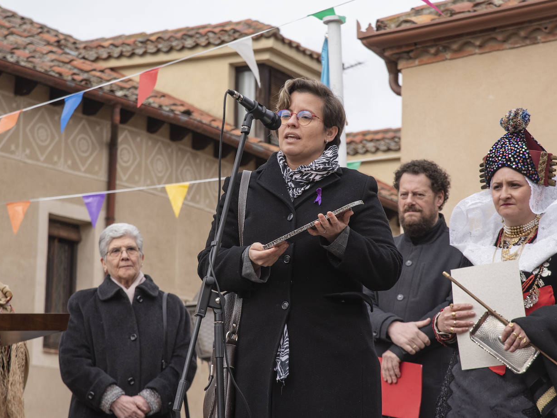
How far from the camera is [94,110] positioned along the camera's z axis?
12.2 meters

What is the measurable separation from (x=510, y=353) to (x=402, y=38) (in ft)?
17.7

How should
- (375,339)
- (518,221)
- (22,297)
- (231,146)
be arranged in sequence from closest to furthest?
(518,221) → (375,339) → (22,297) → (231,146)

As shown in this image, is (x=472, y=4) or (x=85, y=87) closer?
(x=472, y=4)

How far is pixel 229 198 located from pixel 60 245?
919cm

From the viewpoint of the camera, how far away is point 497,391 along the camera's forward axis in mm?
3845

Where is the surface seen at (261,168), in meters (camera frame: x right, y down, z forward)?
(-0.07, -0.17, 3.57)

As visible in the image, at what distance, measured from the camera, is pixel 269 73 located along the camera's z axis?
51.0ft

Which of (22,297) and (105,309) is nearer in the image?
(105,309)

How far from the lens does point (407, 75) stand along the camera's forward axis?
28.9ft

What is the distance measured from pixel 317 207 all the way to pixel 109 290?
8.44ft

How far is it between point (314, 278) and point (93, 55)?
13599 mm

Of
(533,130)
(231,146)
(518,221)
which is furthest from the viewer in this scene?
(231,146)

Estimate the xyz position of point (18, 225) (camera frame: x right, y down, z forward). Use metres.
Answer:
(-3.06, 0.20, 10.13)

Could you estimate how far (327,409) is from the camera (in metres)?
3.05

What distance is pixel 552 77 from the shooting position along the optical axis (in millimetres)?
8004

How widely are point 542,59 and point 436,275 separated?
403 cm

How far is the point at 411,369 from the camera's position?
15.2 feet

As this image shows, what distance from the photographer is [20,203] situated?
9946mm

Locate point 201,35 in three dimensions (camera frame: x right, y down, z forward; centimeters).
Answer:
(-137, -310, 1543)

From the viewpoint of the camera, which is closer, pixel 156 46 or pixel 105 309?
pixel 105 309

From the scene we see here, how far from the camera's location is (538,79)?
8.09 metres

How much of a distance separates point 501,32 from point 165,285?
6.53 meters
